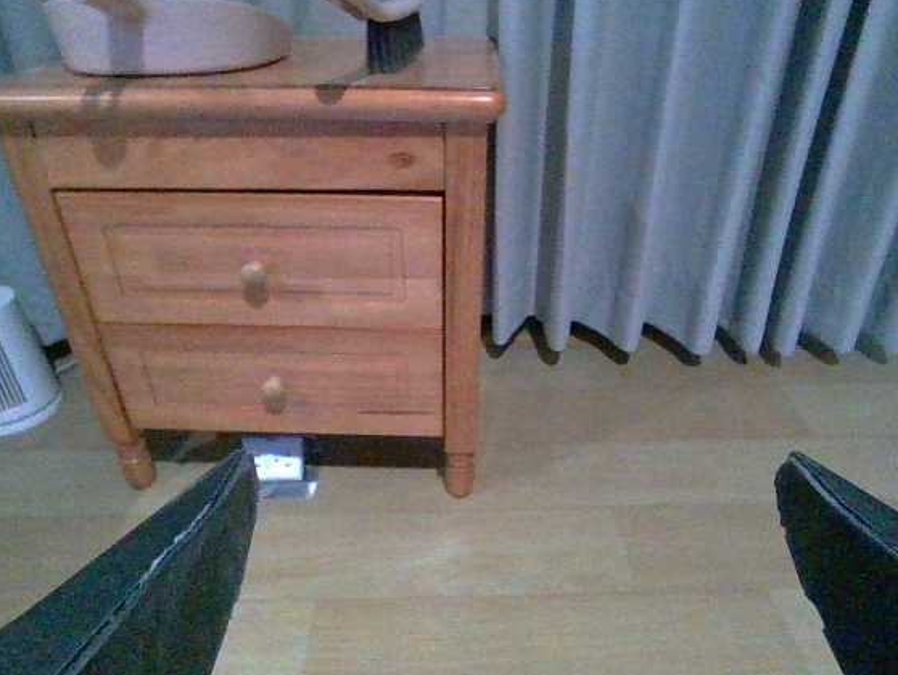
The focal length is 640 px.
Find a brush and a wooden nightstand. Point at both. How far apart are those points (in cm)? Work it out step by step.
Brush: at (393, 31), depth ≈ 70.8 cm
Wooden nightstand: at (261, 236), depth ≈ 65.2 cm
Gap in the image plane ≈ 26.8 cm
Depth gap = 70.8 - 65.2 = 5.6 cm
Straight-line distance = √(gap in the image plane² + depth gap²) = √(26.8² + 5.6²) = 27.4 cm
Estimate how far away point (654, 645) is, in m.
0.679
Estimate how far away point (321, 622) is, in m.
0.691
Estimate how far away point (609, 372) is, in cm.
112.1
